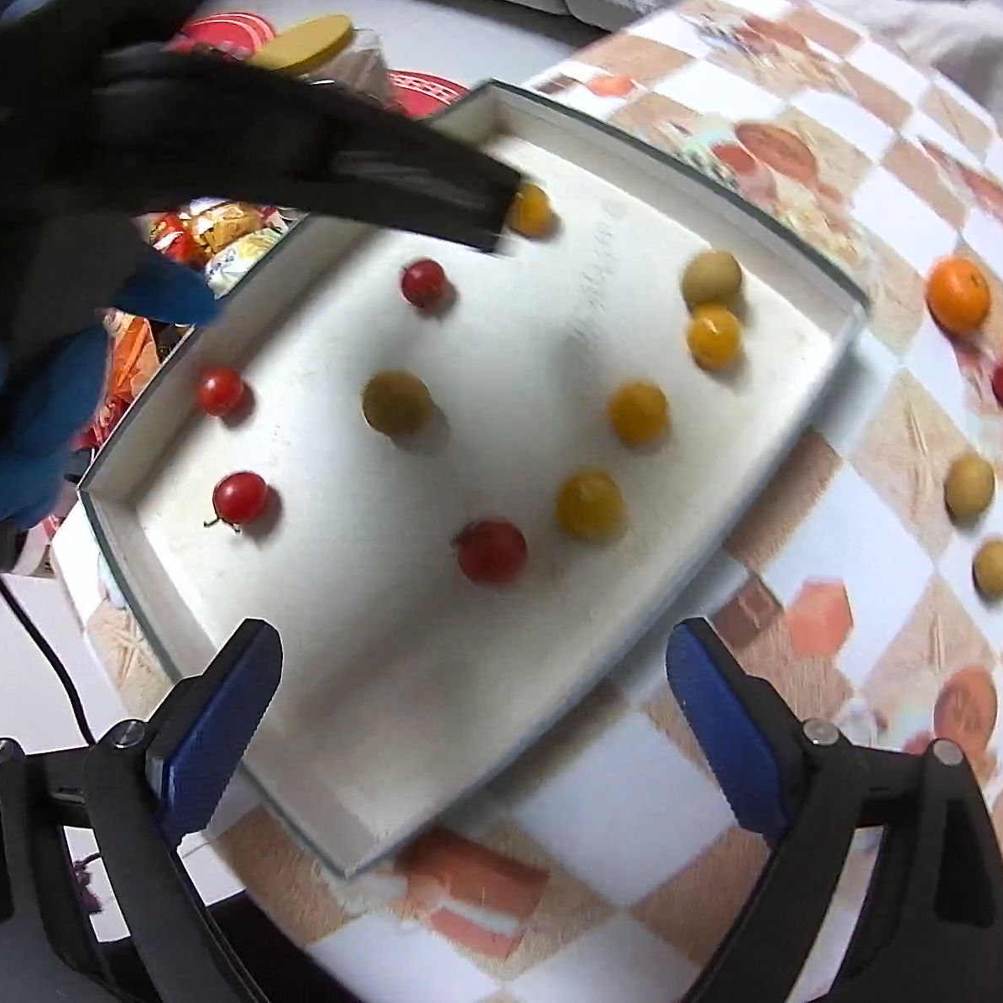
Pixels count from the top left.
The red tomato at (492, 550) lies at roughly 16.6 cm from the camera.
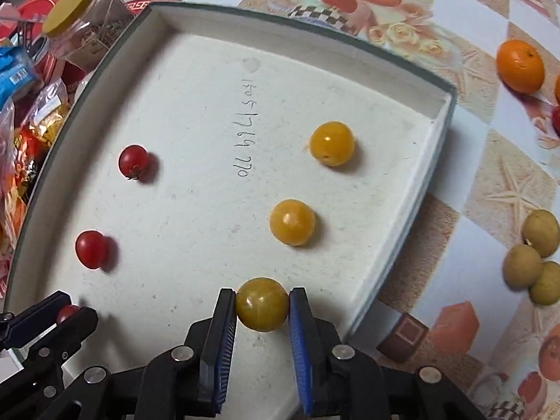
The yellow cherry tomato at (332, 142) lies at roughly 13.2 cm from the camera.
